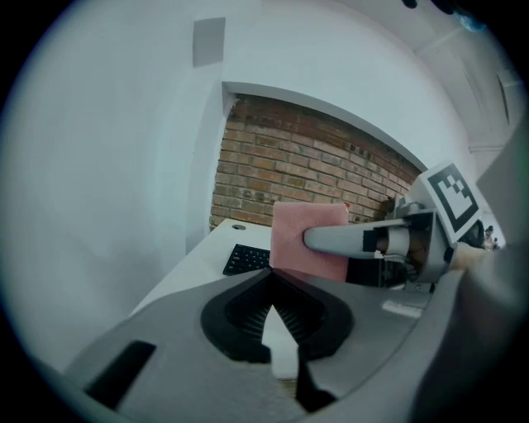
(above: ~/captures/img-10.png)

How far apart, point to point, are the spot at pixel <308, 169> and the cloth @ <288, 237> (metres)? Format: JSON {"answer_m": 0.580}
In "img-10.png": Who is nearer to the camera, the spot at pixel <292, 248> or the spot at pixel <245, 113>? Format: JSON {"answer": "spot at pixel <292, 248>"}
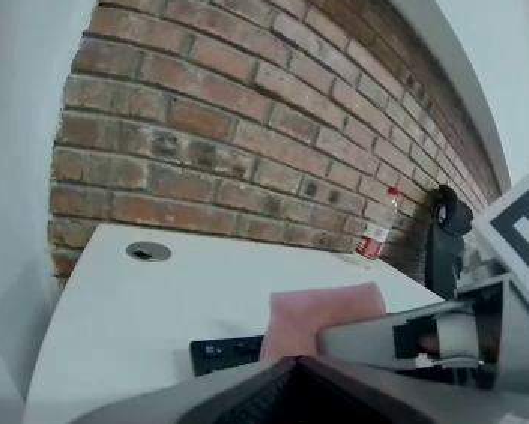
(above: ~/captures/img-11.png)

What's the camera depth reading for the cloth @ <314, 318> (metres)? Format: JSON {"answer_m": 0.156}
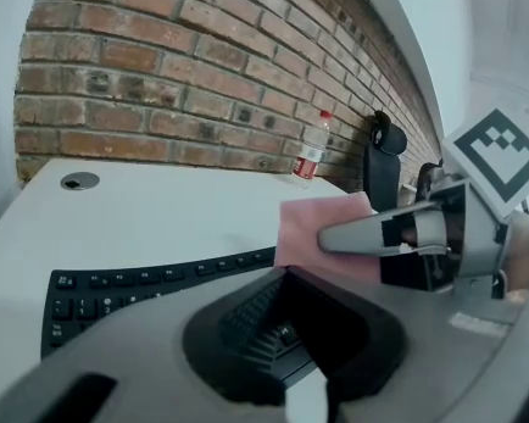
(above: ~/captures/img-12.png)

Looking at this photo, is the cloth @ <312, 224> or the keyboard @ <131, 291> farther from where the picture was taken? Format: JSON {"answer": "cloth"}
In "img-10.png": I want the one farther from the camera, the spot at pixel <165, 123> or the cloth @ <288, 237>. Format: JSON {"answer": "spot at pixel <165, 123>"}
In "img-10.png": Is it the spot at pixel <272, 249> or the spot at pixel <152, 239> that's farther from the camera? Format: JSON {"answer": "spot at pixel <152, 239>"}
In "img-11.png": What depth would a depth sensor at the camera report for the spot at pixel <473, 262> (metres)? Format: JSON {"answer_m": 0.104}
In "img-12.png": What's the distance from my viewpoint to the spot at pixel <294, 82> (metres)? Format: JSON {"answer_m": 0.422}
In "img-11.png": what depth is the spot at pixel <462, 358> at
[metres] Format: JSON {"answer_m": 0.074}
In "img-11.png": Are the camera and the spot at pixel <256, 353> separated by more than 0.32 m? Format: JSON {"answer": false}
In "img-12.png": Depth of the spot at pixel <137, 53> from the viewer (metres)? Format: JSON {"answer_m": 0.228}
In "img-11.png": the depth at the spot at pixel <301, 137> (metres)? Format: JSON {"answer_m": 0.483}
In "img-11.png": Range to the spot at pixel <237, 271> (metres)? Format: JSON {"answer_m": 0.350}
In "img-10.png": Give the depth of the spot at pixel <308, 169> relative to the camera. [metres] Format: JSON {"answer_m": 0.634}
